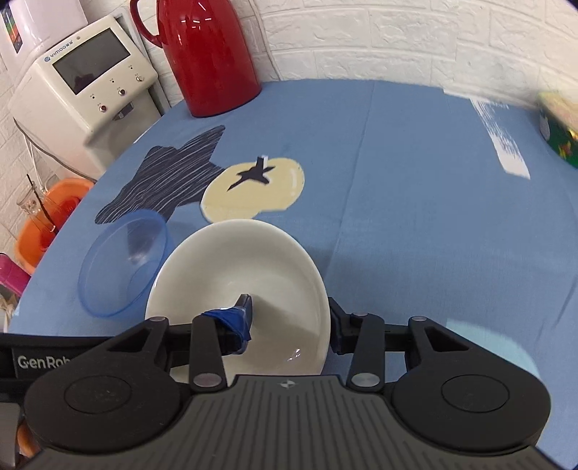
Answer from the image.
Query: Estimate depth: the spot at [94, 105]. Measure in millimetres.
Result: 369
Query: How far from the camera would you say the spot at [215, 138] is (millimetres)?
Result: 348
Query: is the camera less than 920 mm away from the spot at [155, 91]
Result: yes
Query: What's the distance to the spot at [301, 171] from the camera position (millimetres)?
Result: 265
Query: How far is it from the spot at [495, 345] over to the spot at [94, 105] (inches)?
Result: 25
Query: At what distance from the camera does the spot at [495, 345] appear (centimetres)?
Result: 13
